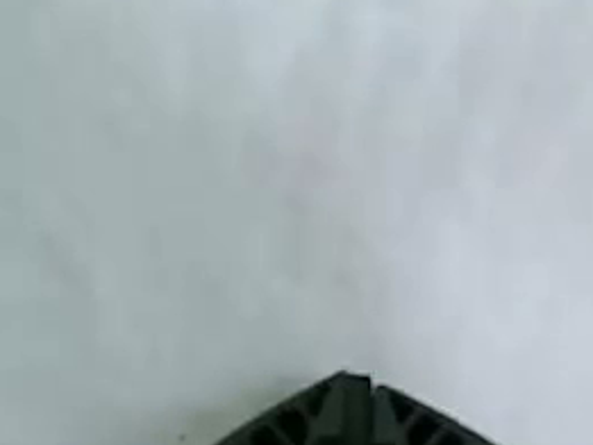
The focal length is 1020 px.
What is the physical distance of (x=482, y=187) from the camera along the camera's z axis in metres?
0.130

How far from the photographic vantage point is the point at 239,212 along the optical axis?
136mm

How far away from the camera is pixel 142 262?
5.44 inches

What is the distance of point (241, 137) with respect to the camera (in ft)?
0.443

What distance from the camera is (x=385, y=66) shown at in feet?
0.432

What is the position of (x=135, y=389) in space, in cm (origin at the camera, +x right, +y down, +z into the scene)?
(-2.1, 2.2, 13.9)

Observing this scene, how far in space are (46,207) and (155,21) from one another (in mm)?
28

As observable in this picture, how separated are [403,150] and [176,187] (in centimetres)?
3.0

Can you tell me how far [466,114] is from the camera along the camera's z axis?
0.130m

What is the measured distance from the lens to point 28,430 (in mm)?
142

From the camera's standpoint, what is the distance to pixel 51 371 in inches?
5.54

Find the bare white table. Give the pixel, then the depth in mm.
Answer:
(380, 60), 132 mm

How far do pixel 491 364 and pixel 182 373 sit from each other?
4.1cm

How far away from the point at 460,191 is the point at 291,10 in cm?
3.2

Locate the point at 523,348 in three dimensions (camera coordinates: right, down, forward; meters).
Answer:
(0.029, 0.016, 0.131)
